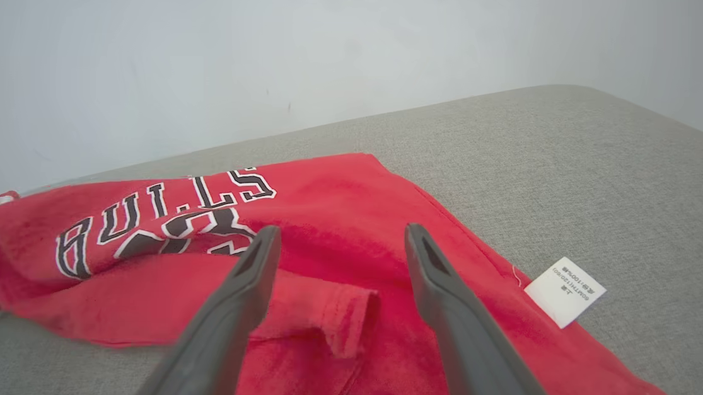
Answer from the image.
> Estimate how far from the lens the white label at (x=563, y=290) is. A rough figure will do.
About 7 inches.
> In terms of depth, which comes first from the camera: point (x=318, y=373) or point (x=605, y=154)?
Point (x=318, y=373).
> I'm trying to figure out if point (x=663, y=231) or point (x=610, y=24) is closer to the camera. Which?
Point (x=663, y=231).
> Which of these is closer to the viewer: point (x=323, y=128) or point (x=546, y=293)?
Point (x=546, y=293).
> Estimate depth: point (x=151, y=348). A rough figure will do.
About 7 inches.
